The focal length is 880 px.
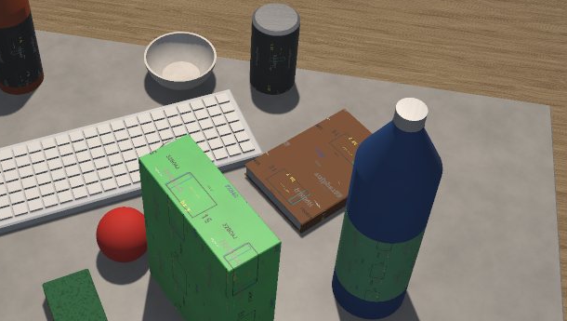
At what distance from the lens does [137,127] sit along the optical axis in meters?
1.182

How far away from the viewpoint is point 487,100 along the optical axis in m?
1.276

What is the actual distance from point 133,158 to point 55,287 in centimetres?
21.6

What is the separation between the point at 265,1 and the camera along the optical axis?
272.9cm

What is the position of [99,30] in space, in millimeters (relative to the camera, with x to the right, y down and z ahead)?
(-551, -391, 2602)

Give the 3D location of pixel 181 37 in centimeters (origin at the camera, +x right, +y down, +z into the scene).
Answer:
(-14.9, -18.0, 127.7)

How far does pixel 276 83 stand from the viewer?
1235 millimetres

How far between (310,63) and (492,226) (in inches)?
58.53

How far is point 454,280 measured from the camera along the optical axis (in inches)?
42.29

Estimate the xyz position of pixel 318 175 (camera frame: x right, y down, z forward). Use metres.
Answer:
(0.045, 0.019, 1.142)

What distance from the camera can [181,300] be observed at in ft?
3.240

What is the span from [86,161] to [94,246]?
127mm

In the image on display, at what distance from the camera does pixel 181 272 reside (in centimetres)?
93.7

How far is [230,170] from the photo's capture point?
1164 mm

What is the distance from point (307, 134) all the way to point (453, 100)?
0.772 feet

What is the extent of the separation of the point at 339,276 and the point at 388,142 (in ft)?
0.750

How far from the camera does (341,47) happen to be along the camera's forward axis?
8.564 feet
